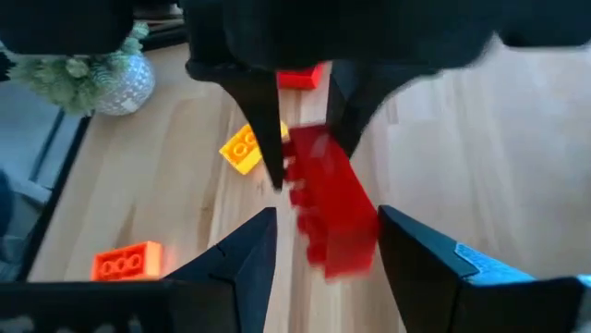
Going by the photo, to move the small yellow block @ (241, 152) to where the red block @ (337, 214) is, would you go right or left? right
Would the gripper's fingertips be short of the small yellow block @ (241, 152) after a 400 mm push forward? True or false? false
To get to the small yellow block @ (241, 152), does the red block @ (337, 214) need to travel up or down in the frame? up
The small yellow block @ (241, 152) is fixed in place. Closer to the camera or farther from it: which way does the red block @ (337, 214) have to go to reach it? farther
